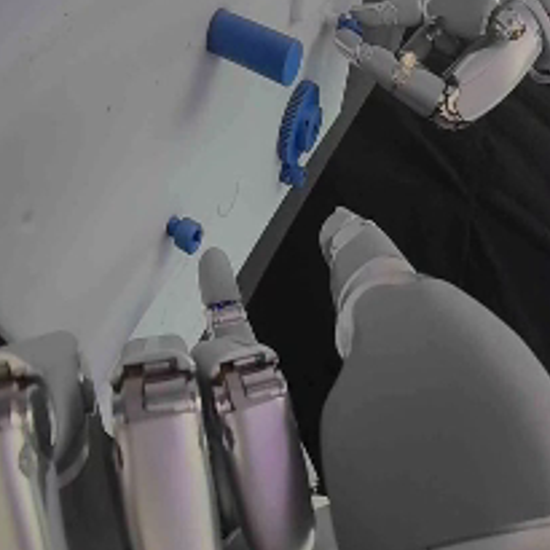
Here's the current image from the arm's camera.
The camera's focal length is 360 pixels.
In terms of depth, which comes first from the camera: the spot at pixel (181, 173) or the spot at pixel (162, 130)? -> Comparing the spot at pixel (181, 173) with the spot at pixel (162, 130), the nearer to the camera is the spot at pixel (162, 130).
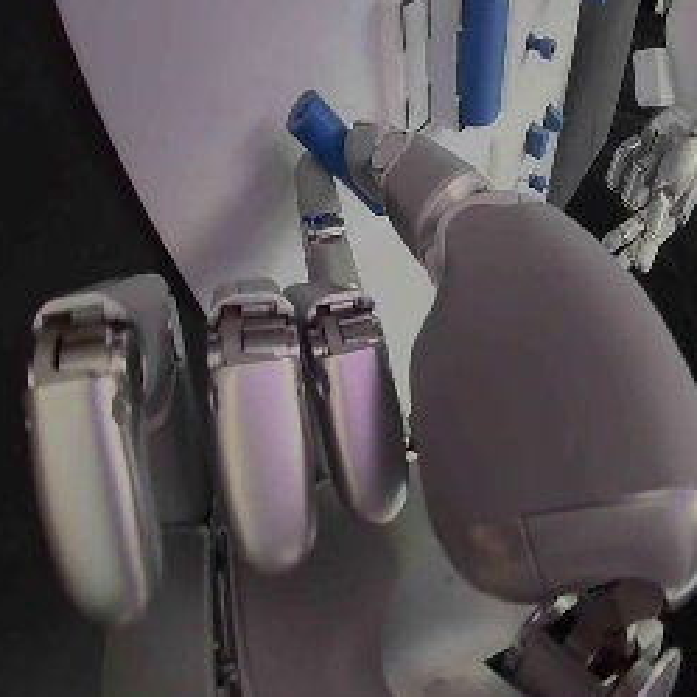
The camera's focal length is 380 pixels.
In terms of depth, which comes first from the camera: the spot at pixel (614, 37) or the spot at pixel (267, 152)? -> Comparing the spot at pixel (614, 37) with the spot at pixel (267, 152), the nearer to the camera is the spot at pixel (267, 152).
